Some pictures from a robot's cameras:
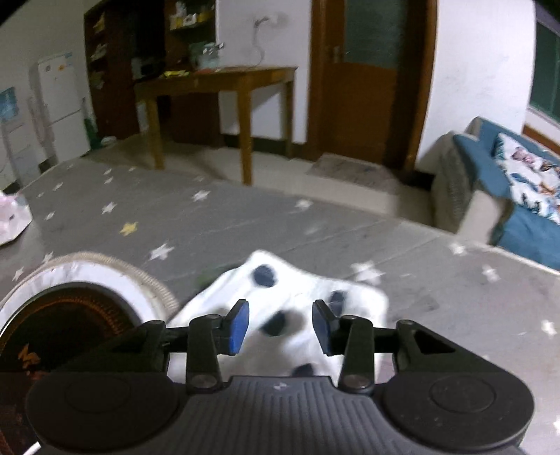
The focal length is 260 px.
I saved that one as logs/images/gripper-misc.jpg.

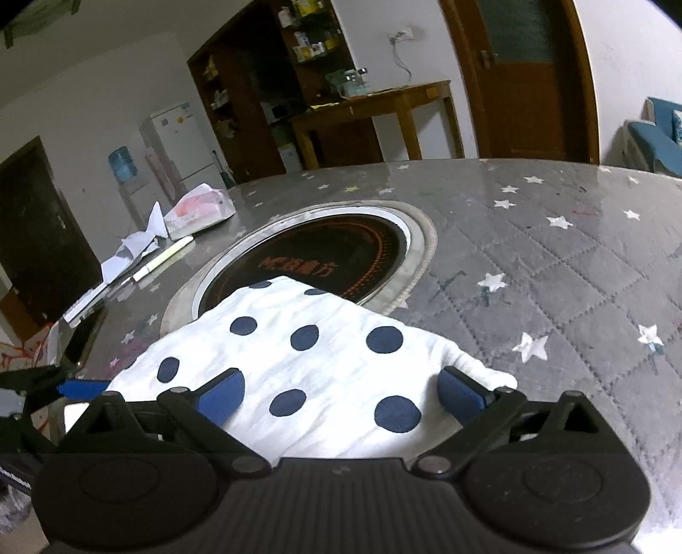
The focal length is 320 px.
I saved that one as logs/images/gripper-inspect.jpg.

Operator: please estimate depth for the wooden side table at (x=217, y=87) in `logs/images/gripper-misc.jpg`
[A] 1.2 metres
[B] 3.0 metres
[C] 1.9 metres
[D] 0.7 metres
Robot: A
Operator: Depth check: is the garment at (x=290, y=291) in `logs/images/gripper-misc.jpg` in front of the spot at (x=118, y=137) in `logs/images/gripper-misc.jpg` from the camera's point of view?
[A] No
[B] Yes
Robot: B
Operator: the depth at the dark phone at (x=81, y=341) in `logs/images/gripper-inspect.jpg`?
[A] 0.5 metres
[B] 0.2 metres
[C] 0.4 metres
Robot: C
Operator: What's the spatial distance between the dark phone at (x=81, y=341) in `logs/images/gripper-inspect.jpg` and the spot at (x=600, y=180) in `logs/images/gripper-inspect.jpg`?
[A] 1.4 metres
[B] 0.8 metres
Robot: B
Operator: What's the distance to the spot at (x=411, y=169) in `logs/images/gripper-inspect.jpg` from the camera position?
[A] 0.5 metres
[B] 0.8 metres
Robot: A
